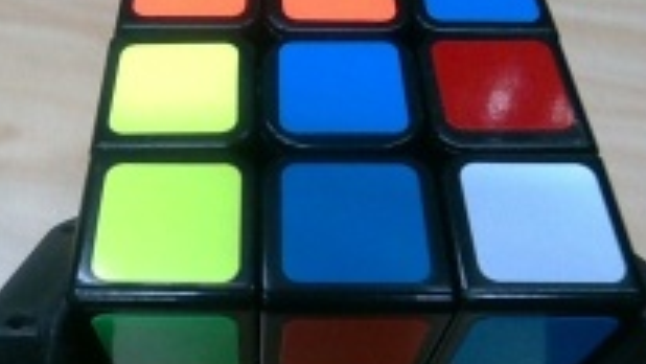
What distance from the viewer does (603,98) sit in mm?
237

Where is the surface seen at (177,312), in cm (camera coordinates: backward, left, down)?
(-6.4, 1.4, 1.2)

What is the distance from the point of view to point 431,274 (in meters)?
0.07

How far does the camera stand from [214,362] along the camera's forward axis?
0.239 feet

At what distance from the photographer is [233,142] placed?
7.2 centimetres

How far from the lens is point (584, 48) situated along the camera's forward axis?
25.3cm

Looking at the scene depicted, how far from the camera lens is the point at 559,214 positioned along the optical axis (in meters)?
0.07

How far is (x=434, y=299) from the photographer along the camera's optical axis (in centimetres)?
6.5

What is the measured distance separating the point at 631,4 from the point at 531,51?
216 mm

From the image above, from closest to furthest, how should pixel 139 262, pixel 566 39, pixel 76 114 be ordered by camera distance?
pixel 139 262 < pixel 76 114 < pixel 566 39

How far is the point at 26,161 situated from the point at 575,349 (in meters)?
0.18

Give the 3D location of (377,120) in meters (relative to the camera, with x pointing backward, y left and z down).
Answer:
(-0.075, -0.006, -0.007)

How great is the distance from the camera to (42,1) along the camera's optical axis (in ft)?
0.83

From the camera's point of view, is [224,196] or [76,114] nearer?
[224,196]

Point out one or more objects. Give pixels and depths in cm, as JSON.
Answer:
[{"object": "scrambled puzzle cube", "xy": [349, 183], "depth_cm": 7.1}]

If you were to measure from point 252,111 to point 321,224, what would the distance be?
0.63 inches

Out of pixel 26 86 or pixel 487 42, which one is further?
pixel 26 86
